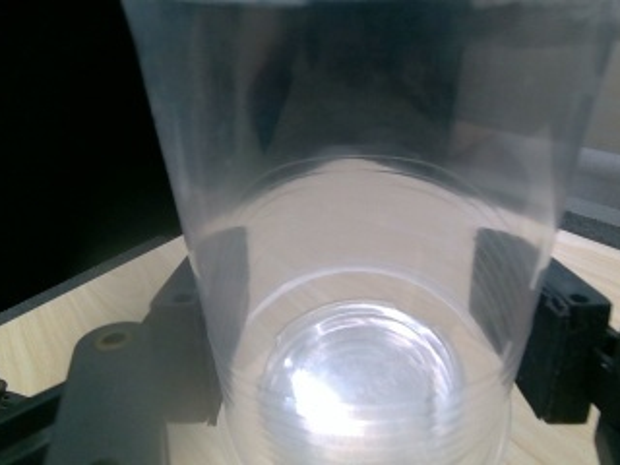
Farther one, the spot at pixel x=157, y=281 or the spot at pixel x=607, y=283?
A) the spot at pixel x=607, y=283 B) the spot at pixel x=157, y=281
Answer: B)
Farther one, the spot at pixel x=603, y=229 or the spot at pixel x=136, y=305?
A) the spot at pixel x=603, y=229 B) the spot at pixel x=136, y=305
Answer: A)
Farther one, the spot at pixel x=117, y=305 or the spot at pixel x=609, y=229?
A) the spot at pixel x=117, y=305 B) the spot at pixel x=609, y=229
Answer: B)
Find the depth of the spot at pixel x=613, y=144.
A) 40.4 cm B) 77.5 cm C) 148.8 cm D) 285.7 cm
Answer: C)
